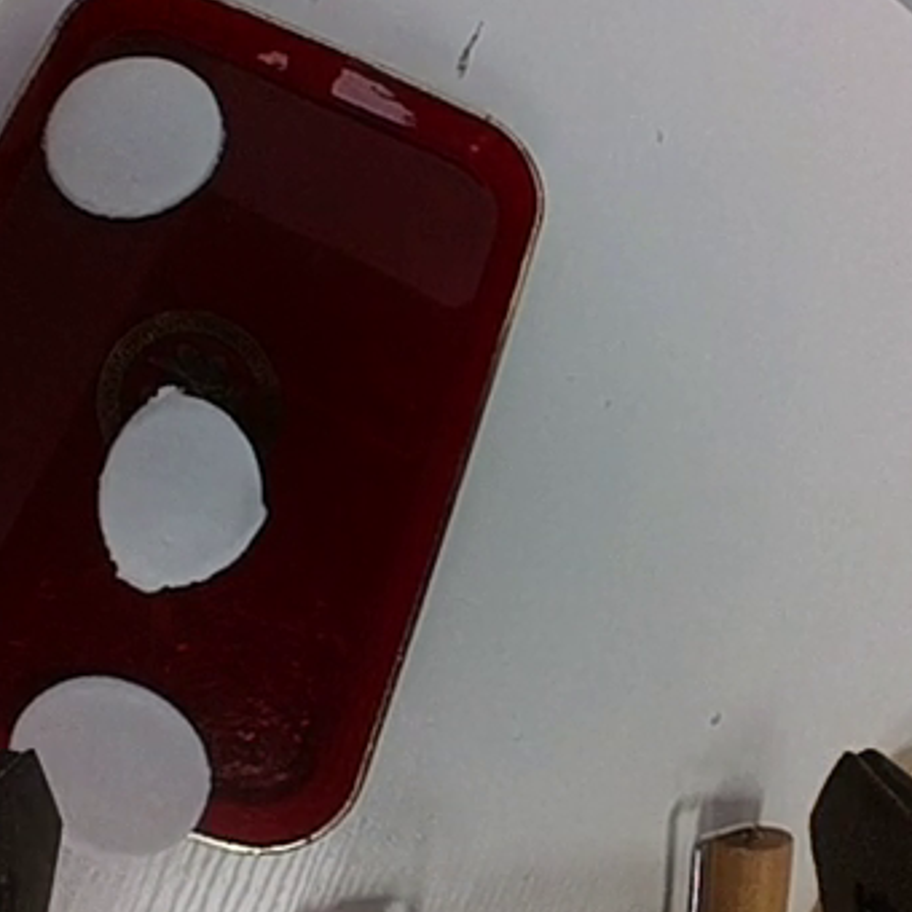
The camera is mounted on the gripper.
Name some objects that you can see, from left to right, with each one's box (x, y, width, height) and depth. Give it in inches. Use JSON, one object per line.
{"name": "white round disc", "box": [11, 676, 201, 180], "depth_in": 8.8}
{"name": "white round disc", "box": [43, 56, 182, 164], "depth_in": 10.5}
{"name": "white round disc", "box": [99, 389, 167, 204], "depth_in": 10.0}

